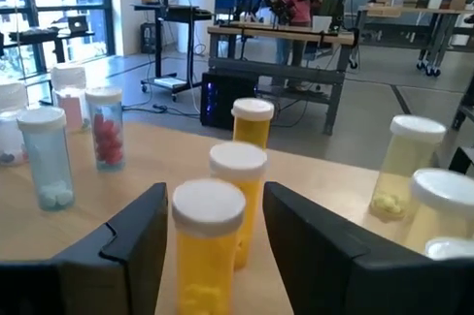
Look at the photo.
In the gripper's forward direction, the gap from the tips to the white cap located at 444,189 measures 0.011m.
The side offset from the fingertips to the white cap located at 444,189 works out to 0.088m right.
